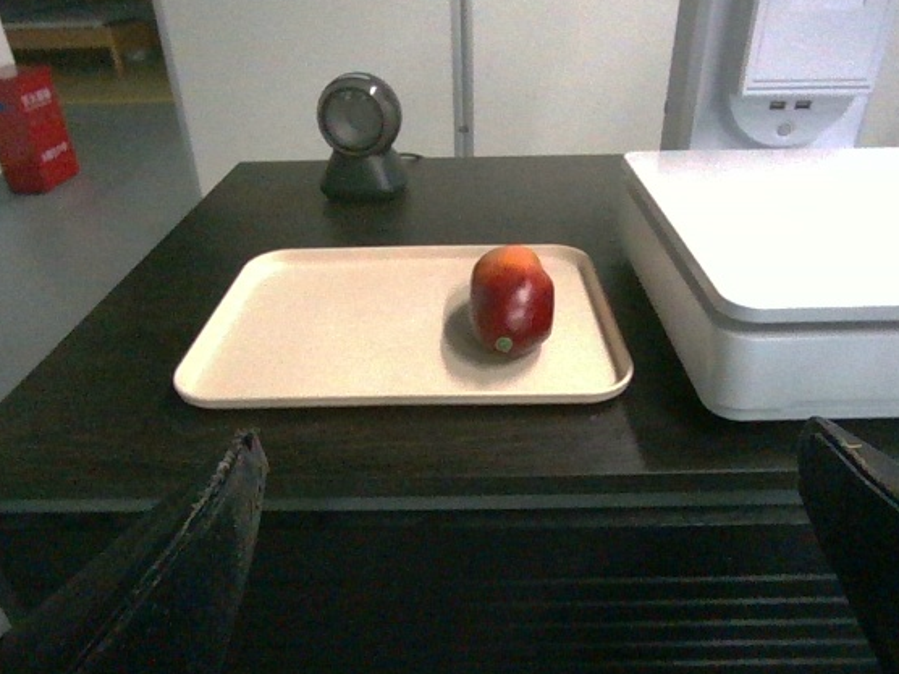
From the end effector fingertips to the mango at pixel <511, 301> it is 32.8cm.
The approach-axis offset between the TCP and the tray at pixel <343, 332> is 33.8cm.
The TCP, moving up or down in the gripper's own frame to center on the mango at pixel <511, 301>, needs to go 14.1cm down.
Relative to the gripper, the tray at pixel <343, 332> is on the left.
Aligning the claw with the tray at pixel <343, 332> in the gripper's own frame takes 10.2cm left and 19.1cm down.
